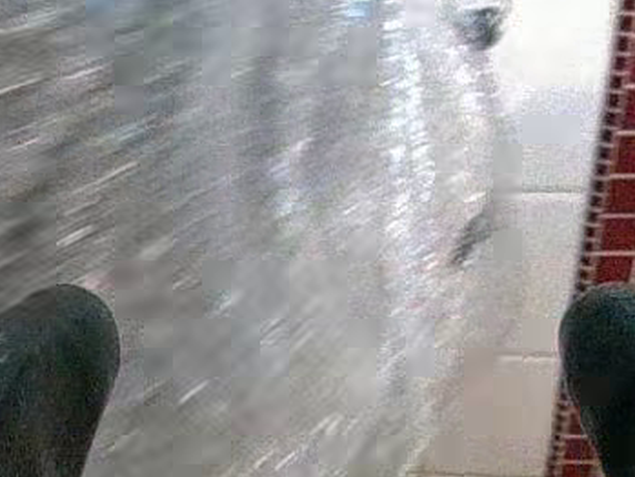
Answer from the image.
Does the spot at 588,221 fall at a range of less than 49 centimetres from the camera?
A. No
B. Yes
A. No
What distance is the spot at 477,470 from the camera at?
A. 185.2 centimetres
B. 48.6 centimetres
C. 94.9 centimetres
C. 94.9 centimetres
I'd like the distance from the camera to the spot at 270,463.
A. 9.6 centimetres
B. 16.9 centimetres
B. 16.9 centimetres
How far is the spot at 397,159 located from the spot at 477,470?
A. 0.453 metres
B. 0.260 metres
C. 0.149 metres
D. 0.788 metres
D. 0.788 metres
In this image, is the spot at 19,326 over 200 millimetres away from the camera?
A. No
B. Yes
A. No
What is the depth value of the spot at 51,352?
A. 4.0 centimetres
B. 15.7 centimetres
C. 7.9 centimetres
C. 7.9 centimetres
